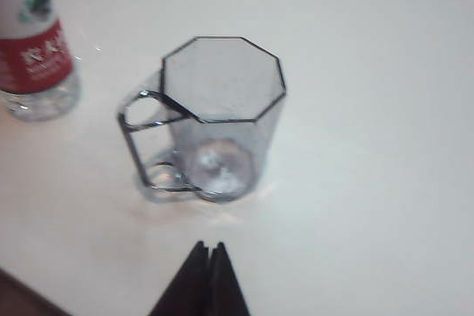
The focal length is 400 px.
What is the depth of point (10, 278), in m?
0.257
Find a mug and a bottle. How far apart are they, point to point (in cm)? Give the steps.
Mug: at (219, 89), depth ≈ 29.2 cm
Bottle: at (11, 23), depth ≈ 26.8 cm
Offset across the image ≈ 14.3 cm
Depth offset = 29.2 - 26.8 = 2.4 cm
Distance = sqrt(offset across the image^2 + depth offset^2) = sqrt(14.3^2 + 2.4^2) = 14.5 cm
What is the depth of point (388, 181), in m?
0.332
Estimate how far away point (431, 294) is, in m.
0.272
